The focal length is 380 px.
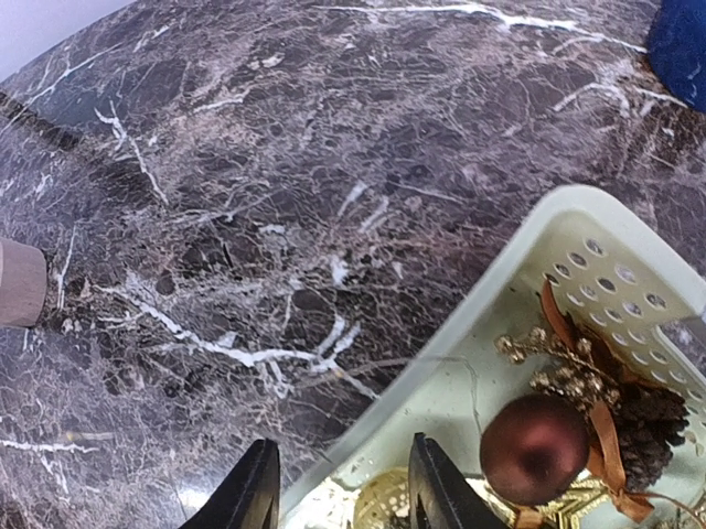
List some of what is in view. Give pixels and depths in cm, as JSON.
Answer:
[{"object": "brown ball", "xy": [534, 446], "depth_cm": 11.9}, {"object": "gold ball", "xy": [386, 509], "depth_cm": 13.2}]

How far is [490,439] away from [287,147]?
0.192m

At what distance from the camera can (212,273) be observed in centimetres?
21.6

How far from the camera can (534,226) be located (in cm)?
9.9

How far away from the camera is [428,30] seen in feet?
0.717

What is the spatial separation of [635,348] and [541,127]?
0.131 m

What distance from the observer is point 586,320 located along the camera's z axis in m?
0.149

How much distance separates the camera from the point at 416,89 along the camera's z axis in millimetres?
211

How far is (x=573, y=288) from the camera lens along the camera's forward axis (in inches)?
5.46

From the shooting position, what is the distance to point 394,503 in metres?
0.132

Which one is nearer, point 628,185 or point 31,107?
point 628,185

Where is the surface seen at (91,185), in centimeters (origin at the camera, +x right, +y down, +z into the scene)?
(-21.2, -6.7, 26.5)

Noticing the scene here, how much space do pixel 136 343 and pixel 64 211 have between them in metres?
0.156

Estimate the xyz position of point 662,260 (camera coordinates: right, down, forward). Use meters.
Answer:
(0.097, -0.001, 0.086)

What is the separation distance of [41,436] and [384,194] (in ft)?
1.113

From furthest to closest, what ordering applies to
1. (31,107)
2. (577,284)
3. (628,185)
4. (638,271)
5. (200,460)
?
(31,107)
(200,460)
(628,185)
(577,284)
(638,271)

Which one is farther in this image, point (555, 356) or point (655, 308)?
point (555, 356)

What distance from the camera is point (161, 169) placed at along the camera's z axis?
24.6cm
